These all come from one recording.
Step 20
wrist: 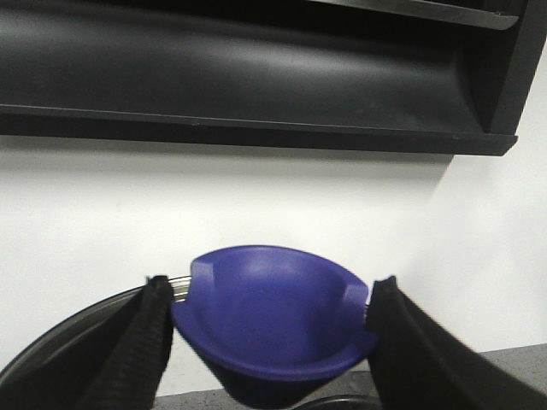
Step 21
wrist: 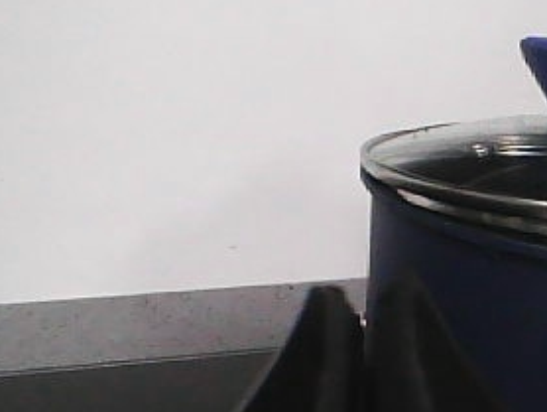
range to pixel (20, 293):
0.599 metres
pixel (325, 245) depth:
0.627 metres
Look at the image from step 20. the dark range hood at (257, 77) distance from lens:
0.359 metres
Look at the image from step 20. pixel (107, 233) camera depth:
0.399 metres
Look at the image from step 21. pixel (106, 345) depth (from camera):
0.548 metres
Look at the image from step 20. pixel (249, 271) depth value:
0.145 metres
